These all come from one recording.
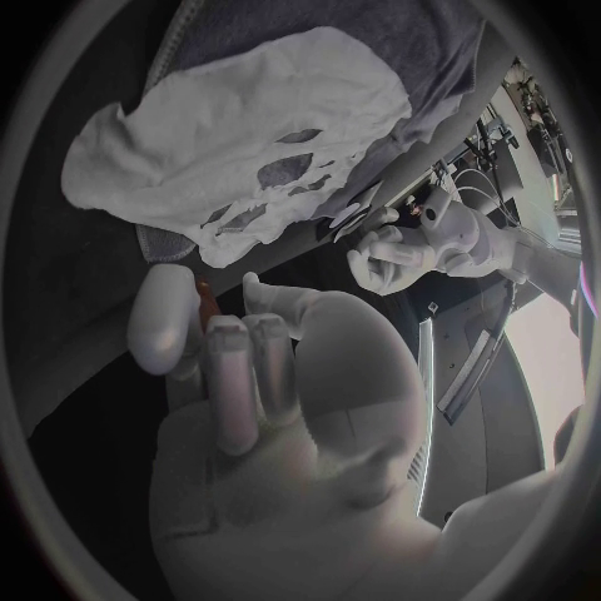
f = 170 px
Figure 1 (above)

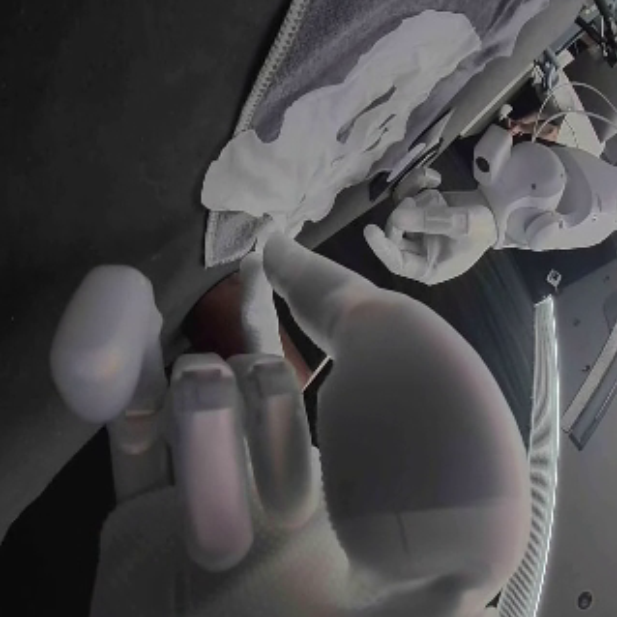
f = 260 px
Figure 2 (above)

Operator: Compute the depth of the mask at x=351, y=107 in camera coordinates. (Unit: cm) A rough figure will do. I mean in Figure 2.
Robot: About 15 cm.
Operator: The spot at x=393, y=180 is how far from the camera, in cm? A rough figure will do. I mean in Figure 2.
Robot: About 49 cm.
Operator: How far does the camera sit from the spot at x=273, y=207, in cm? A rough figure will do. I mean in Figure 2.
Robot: About 18 cm.
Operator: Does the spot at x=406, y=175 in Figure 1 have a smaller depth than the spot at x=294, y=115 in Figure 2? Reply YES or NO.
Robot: NO.
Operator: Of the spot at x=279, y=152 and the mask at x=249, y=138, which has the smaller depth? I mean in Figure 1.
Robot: The mask at x=249, y=138.
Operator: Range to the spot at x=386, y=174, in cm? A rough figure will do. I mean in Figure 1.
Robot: About 29 cm.
